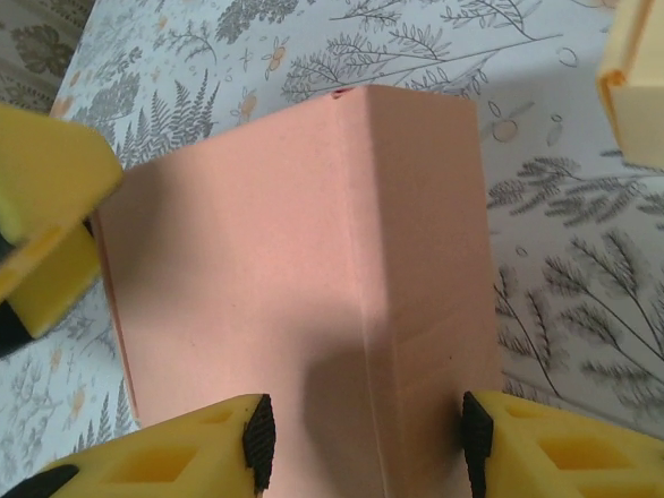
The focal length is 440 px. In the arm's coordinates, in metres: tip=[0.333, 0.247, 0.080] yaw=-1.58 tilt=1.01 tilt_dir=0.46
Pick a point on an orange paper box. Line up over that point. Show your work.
Orange paper box: at (297, 258)
Where the gripper would land: (368, 412)
Gap right in the picture: about -0.008 m
Gap up in the picture: about 0.032 m
Picture right, in the arm's axes = (cos(yaw), sin(yaw)) = (cos(-1.58), sin(-1.58)) = (-0.009, -1.000)
Picture up, in the arm's axes = (-sin(yaw), cos(yaw)) = (1.000, -0.009)
Move = gap right * picture right + gap up * picture up = -0.008 * (-0.009, -1.000) + 0.032 * (1.000, -0.009) = (0.032, 0.008) m
Target = tip + move = (0.333, 0.247) + (0.032, 0.008) = (0.365, 0.255) m
Length of the move = sqrt(0.032^2 + 0.008^2) = 0.033 m
Lined up already (within 0.02 m)? 0.033 >= 0.02, so no
